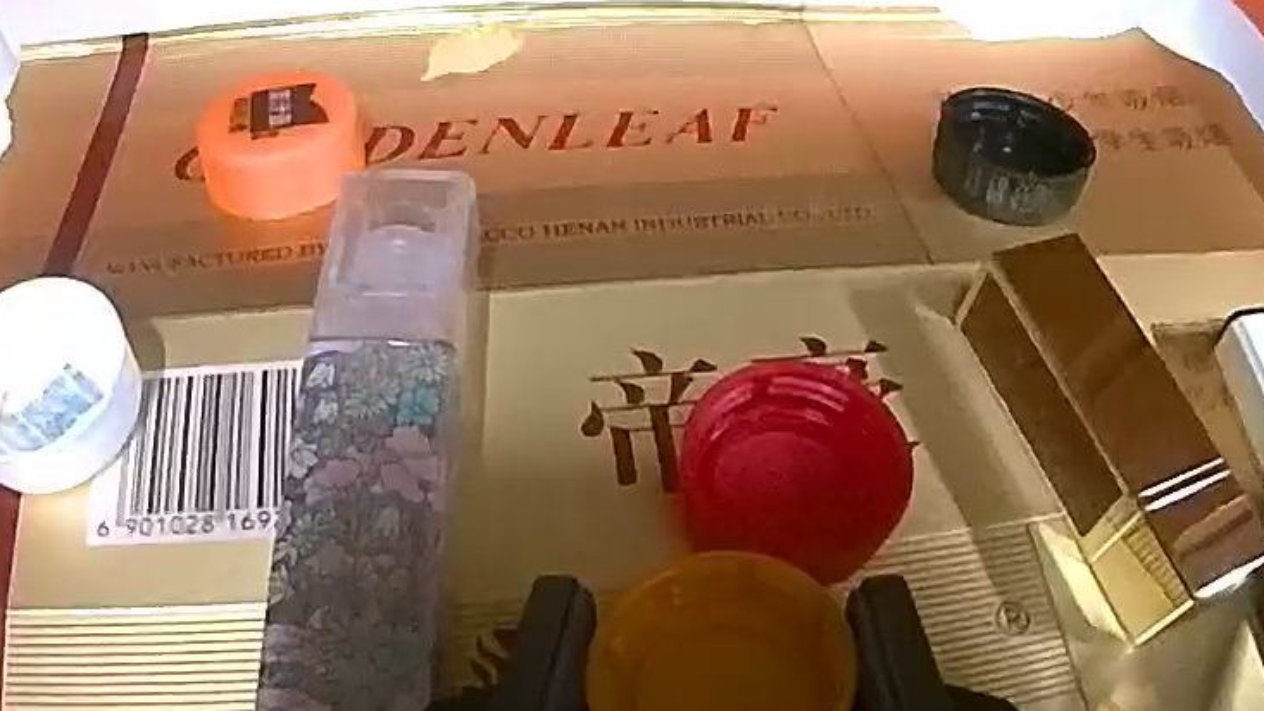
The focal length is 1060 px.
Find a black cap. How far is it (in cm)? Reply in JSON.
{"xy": [1011, 161], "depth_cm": 18.5}
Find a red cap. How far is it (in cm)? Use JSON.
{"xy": [790, 449], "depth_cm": 14.4}
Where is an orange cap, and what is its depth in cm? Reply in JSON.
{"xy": [283, 137], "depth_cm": 16.5}
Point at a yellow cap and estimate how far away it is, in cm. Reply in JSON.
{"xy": [723, 666], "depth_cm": 11.8}
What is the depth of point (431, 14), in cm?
21.2
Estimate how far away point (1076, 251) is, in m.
0.160
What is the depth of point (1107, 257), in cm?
18.7
